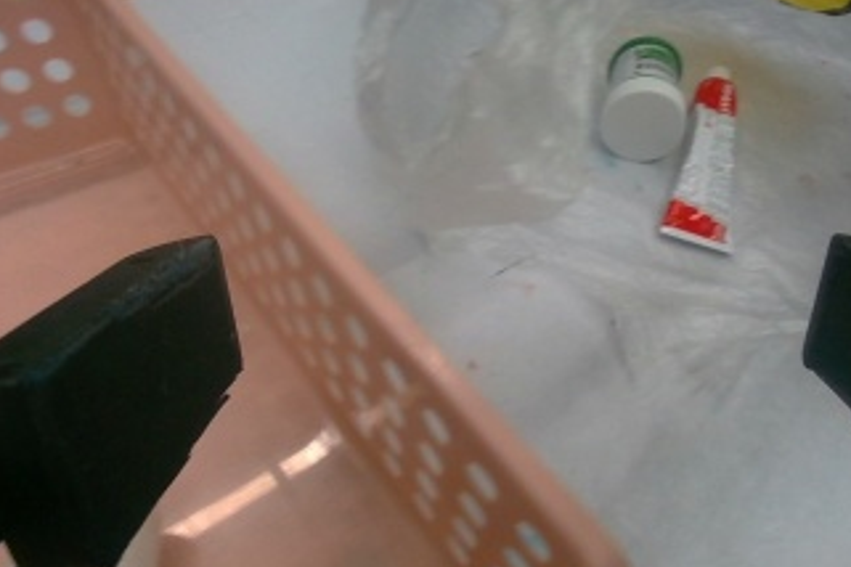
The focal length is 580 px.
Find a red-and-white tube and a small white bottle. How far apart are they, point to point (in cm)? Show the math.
Red-and-white tube: pixel (698, 215), depth ≈ 26.2 cm
Small white bottle: pixel (642, 115), depth ≈ 27.3 cm
Gap in the image plane ≈ 5.4 cm
Depth gap = 27.3 − 26.2 = 1.1 cm
Total distance = √(gap in the image plane² + depth gap²) = √(5.4² + 1.1²) = 5.5 cm
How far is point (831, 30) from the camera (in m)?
0.406
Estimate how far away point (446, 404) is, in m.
0.113
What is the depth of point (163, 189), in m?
0.242
